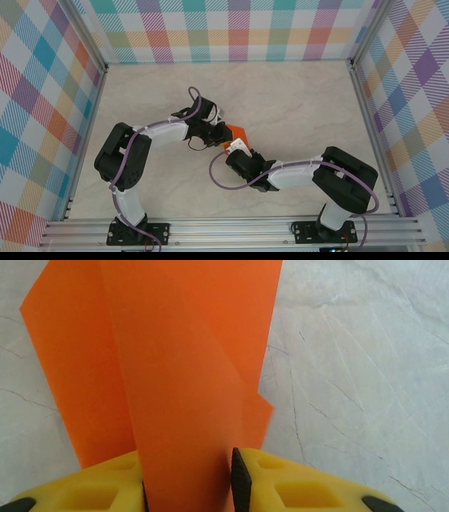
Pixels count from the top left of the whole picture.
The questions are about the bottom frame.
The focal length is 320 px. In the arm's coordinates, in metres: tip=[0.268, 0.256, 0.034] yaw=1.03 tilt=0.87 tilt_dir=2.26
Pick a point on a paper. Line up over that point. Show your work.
Paper: pixel (180, 312)
Going straight down, the gripper lands at: (197, 464)
Offset right in the image ≈ -0.012 m
Offset up in the image ≈ 0.038 m
Image right, in the arm's axes = (cos(yaw), sin(yaw)) = (cos(1.03), sin(1.03)) = (0.515, 0.857)
Image up, in the arm's axes = (-sin(yaw), cos(yaw)) = (-0.857, 0.515)
Move = offset right · image right + offset up · image up = -0.012 · (0.515, 0.857) + 0.038 · (-0.857, 0.515) = (-0.039, 0.009) m
New position = tip + move = (0.268, 0.256) + (-0.039, 0.009) = (0.229, 0.265) m
Distance to move = √((-0.039)² + 0.009²) = 0.040 m
Lined up before the move (within 0.02 m)? 0.040 ≥ 0.02, so no
